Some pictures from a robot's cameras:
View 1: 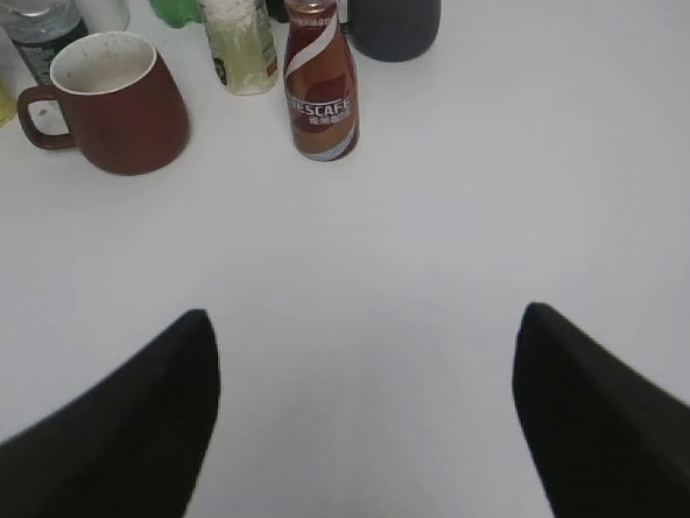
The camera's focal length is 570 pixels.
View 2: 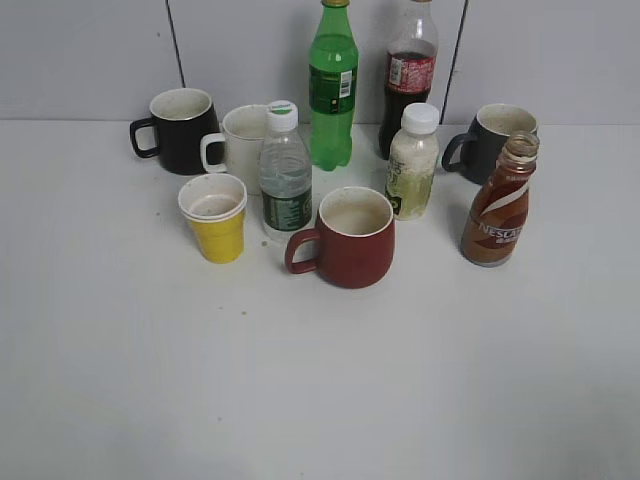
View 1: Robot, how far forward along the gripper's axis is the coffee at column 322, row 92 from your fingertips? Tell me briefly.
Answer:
About 32.1 cm, forward only.
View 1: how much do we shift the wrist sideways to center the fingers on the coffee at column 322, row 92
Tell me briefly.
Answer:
2.8 cm to the left or so.
